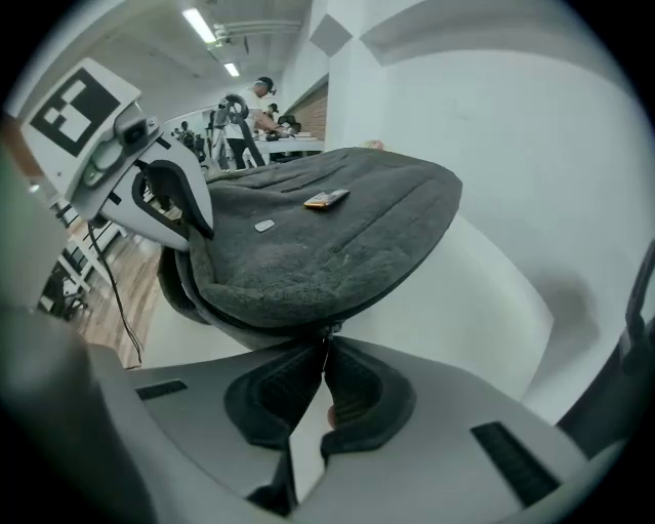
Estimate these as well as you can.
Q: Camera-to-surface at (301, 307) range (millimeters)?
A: 92 millimetres
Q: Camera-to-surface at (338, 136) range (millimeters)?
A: 816 millimetres
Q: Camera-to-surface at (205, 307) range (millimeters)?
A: 101 millimetres
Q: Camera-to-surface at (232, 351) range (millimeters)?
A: 125 millimetres
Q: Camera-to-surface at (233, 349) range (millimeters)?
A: 125 millimetres
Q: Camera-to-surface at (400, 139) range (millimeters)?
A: 612 millimetres
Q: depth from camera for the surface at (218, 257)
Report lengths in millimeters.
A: 135 millimetres
